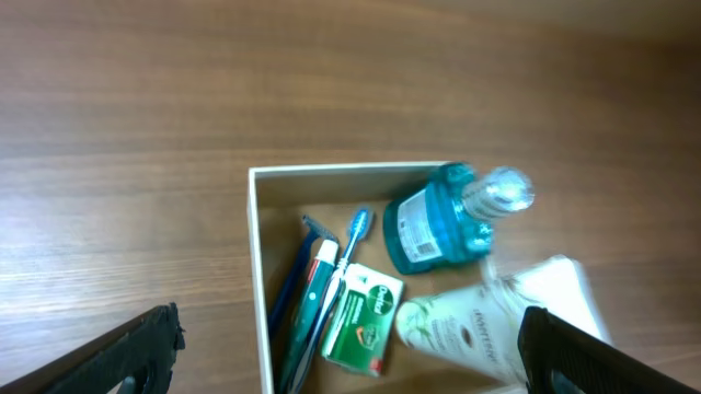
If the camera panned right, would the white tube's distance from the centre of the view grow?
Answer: no
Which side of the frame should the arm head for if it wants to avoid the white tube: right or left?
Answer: left
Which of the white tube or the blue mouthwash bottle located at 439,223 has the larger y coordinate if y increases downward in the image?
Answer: the white tube
